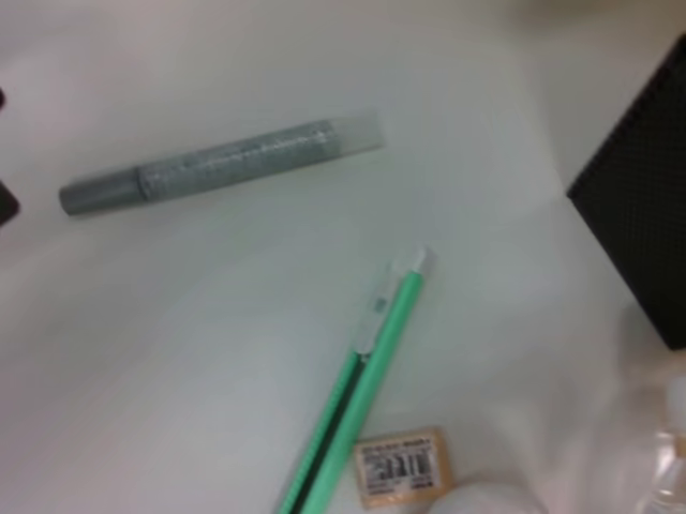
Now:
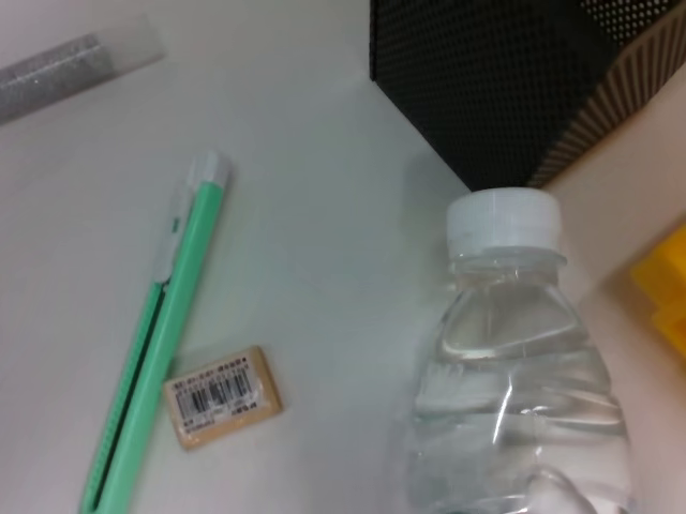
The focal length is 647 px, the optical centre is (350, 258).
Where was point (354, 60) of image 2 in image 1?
[556, 176]
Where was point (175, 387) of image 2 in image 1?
[364, 450]
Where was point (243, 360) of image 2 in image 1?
[427, 441]
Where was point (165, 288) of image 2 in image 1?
[364, 359]
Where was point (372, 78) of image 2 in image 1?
[569, 196]
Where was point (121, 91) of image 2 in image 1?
[343, 171]
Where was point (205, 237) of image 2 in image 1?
[404, 320]
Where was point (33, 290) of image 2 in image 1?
[247, 337]
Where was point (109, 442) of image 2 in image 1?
[298, 486]
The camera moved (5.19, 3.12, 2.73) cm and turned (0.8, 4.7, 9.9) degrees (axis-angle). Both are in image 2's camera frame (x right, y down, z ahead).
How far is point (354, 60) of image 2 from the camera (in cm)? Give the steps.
In image 1: (556, 176)
Lens distortion: small
Corrected for the turn = (556, 176) rotated by (-0.8, -4.7, -9.9) degrees = (483, 158)
Shift in x = 483 - 354 = 129 px
Pixels from centre = 483 - 350 = 133 px
Depth = (focal length · move right - pixels from centre · move ahead) / shift = (647 · 5.19 - 133 · 2.73) / 129 = (3357.93 - 363.09) / 129 = 2994.84 / 129 = 23.2 cm
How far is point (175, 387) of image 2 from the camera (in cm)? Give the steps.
In image 1: (364, 450)
Lens distortion: small
Corrected for the turn = (364, 450) rotated by (-0.8, -4.7, -9.9) degrees = (345, 459)
Shift in x = 345 - 175 = 170 px
Pixels from centre = 345 - 350 = -5 px
Depth = (focal length · move right - pixels from centre · move ahead) / shift = (647 · 5.19 - (-5) · 2.73) / 170 = (3357.93 - (-13.65)) / 170 = 3371.58 / 170 = 19.8 cm
